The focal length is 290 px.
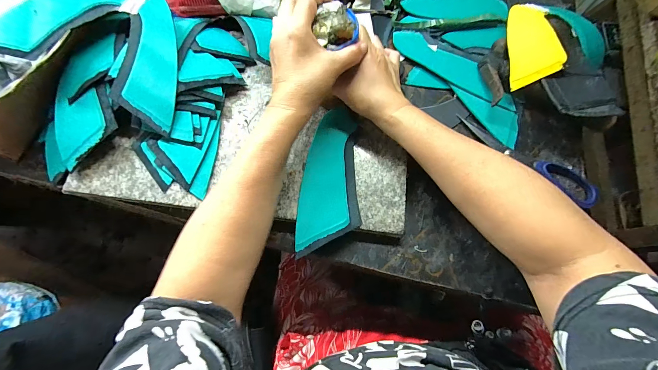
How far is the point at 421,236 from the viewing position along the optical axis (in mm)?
345

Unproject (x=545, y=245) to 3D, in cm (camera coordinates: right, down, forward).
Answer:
(18.0, 5.0, 23.6)

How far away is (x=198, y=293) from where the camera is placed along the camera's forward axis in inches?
9.37

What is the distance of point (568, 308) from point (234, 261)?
0.885 feet

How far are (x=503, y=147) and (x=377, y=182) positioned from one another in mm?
181

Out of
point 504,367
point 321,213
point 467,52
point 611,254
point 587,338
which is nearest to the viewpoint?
point 587,338

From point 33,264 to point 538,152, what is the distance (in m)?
0.89

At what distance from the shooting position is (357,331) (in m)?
0.41

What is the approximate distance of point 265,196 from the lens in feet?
0.94

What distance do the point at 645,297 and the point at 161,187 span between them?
0.45 m

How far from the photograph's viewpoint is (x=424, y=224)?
350 mm

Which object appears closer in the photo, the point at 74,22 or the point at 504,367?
the point at 74,22

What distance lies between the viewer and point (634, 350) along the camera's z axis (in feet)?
0.56

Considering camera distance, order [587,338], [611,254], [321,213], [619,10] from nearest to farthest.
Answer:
[587,338], [611,254], [321,213], [619,10]

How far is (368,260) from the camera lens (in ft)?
1.10

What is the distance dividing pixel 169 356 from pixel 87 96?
323 millimetres

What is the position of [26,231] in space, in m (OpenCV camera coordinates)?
(-1.130, 0.173, 1.067)

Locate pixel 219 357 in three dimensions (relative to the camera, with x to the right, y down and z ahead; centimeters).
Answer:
(-8.6, 13.6, 22.4)

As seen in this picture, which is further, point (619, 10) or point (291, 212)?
point (619, 10)

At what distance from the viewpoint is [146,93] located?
1.103 ft

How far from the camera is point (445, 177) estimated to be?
297 millimetres

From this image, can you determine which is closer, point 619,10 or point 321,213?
point 321,213

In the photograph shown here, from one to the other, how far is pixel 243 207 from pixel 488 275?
284 millimetres
